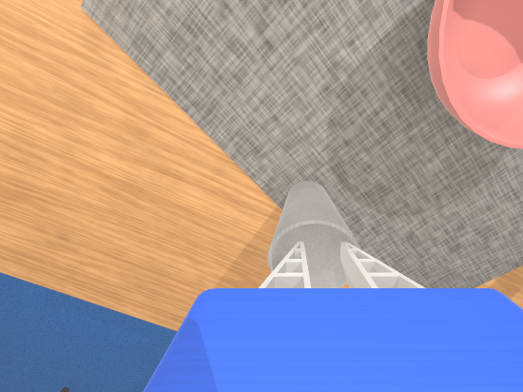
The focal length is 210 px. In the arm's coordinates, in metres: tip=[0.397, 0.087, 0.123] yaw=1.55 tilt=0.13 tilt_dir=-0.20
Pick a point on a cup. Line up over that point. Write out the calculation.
Cup: pixel (313, 235)
Spot straight below the gripper: (312, 195)
Gap right in the picture ≈ -0.001 m
Gap up in the picture ≈ -0.033 m
Picture right, in the arm's axes = (cos(yaw), sin(yaw)) = (cos(1.55), sin(1.55)) = (0.021, 1.000)
Picture up, in the arm's axes = (-sin(yaw), cos(yaw)) = (-1.000, 0.021)
Move = gap right * picture right + gap up * picture up = -0.001 * (0.021, 1.000) + (-0.033) * (-1.000, 0.021) = (0.033, -0.002) m
Goal = tip + move = (0.397, 0.087) + (0.033, -0.002) = (0.430, 0.085) m
Length of the move = sqrt(0.033^2 + (-0.002)^2) = 0.033 m
Lined up already (within 0.02 m)? 0.033 >= 0.02, so no
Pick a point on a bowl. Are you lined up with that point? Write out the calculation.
Bowl: pixel (515, 51)
Spot straight below the gripper: (312, 195)
Gap right in the picture ≈ 0.187 m
Gap up in the picture ≈ 0.151 m
Picture right, in the arm's axes = (cos(yaw), sin(yaw)) = (cos(1.55), sin(1.55)) = (0.021, 1.000)
Picture up, in the arm's axes = (-sin(yaw), cos(yaw)) = (-1.000, 0.021)
Move = gap right * picture right + gap up * picture up = 0.187 * (0.021, 1.000) + 0.151 * (-1.000, 0.021) = (-0.147, 0.190) m
Goal = tip + move = (0.397, 0.087) + (-0.147, 0.190) = (0.250, 0.277) m
Length of the move = sqrt((-0.147)^2 + 0.190^2) = 0.240 m
Lined up (within 0.02 m)? 0.240 >= 0.02, so no
